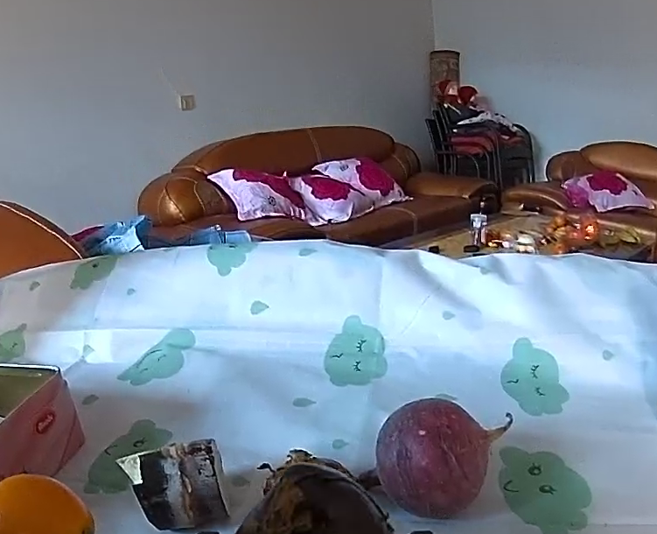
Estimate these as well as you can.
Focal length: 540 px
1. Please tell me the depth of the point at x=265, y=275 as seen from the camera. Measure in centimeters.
41.9 centimeters.
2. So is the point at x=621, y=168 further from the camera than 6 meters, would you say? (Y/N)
N.
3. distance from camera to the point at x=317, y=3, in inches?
138.5 inches.
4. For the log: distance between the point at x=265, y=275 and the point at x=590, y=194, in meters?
3.181 meters.
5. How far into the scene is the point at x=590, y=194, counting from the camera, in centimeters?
307.9 centimeters.
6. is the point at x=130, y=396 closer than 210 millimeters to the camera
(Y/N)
N.
